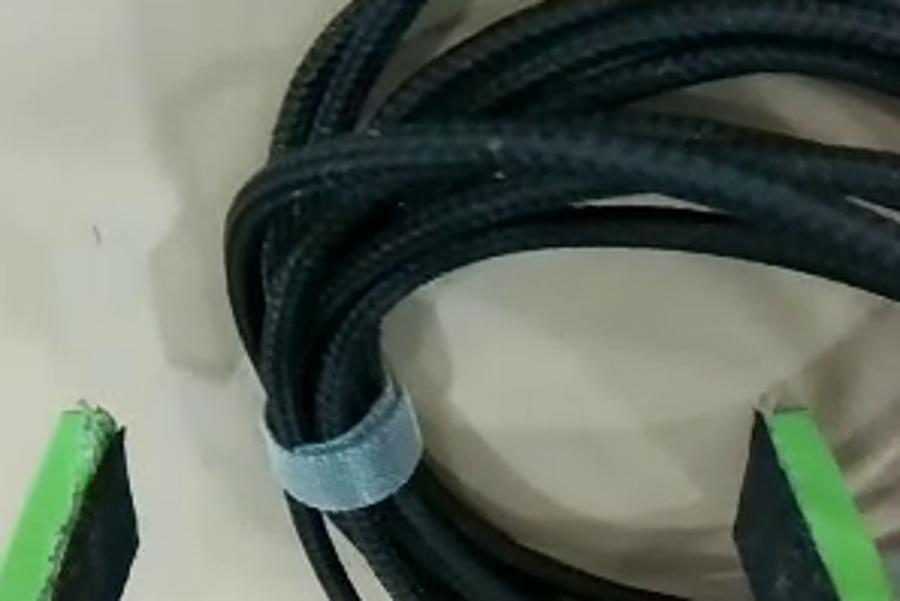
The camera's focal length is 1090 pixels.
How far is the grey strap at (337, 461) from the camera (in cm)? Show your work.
Physical size ~ 2.0 cm
Opposite edges: (281, 485), (418, 428)
Size in pixels = sqrt((418 - 281)**2 + (485 - 428)**2) = 148 px
Depth = focal length * physical size / size in pixels = 1090 * 2.0 / 148 = 14.7 cm
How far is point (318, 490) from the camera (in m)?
0.138
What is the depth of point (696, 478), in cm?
14.7
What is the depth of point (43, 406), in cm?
17.1
